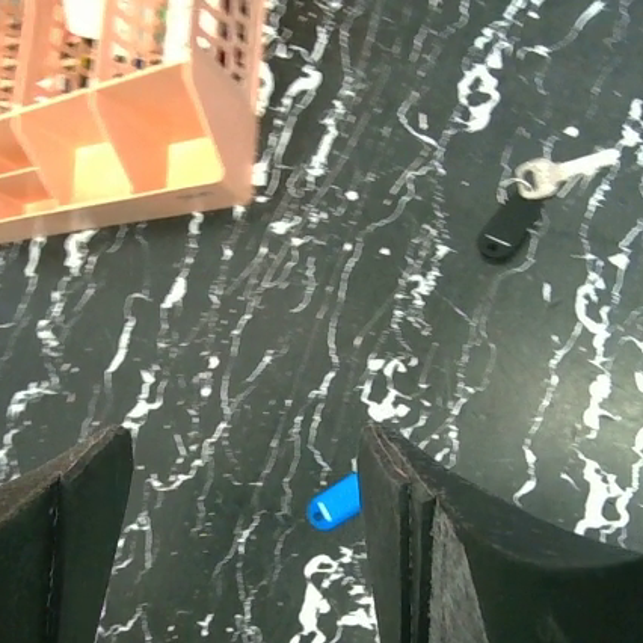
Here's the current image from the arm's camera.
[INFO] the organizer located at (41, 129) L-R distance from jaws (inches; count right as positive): -7
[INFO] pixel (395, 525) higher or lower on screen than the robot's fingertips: lower
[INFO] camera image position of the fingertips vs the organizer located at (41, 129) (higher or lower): lower
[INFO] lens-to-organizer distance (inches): 18
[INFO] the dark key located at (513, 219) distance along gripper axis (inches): 8
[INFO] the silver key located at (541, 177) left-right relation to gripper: right
